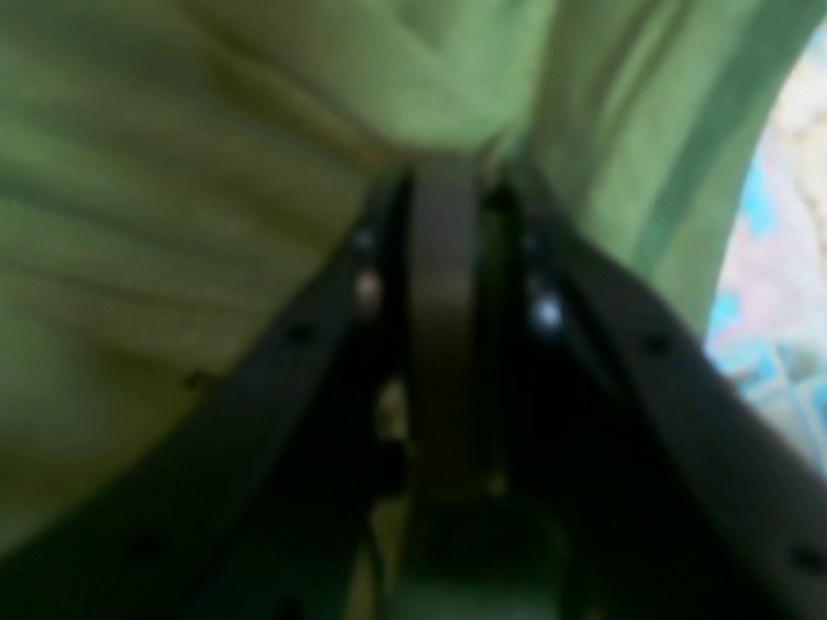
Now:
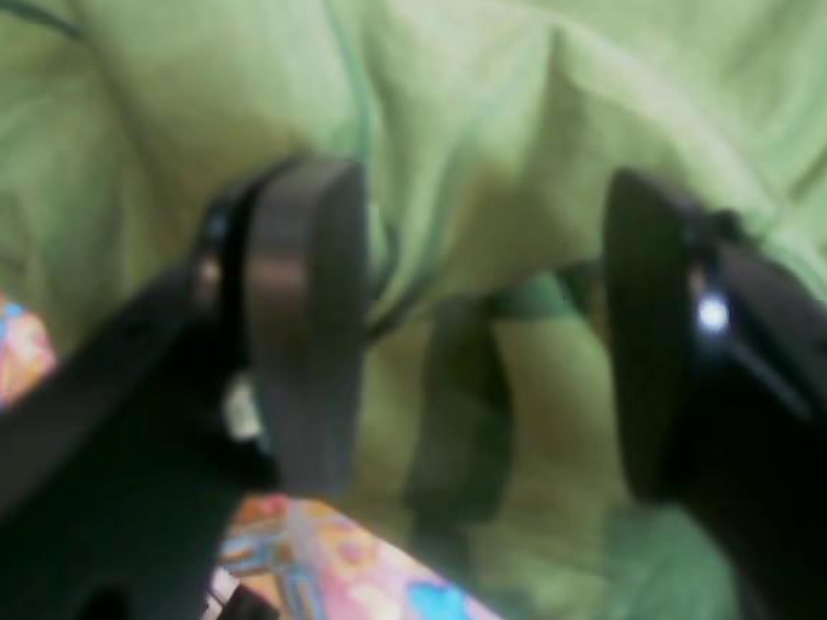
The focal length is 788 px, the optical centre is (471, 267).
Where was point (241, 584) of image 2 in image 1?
out of view
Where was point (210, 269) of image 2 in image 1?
moved
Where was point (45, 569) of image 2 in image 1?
on the gripper
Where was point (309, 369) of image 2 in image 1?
on the gripper
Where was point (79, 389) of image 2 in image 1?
on the gripper
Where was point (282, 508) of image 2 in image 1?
out of view
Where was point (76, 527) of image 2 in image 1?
on the gripper
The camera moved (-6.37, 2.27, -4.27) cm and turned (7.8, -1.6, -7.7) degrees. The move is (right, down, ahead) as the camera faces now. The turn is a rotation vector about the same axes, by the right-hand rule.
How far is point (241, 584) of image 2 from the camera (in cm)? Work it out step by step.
In image 1: out of view, so can't triangulate
Depth by eye ≈ 20.6 cm
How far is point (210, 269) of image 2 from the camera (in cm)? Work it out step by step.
In image 1: it moved, so can't triangulate
Depth by eye ≈ 8.6 cm
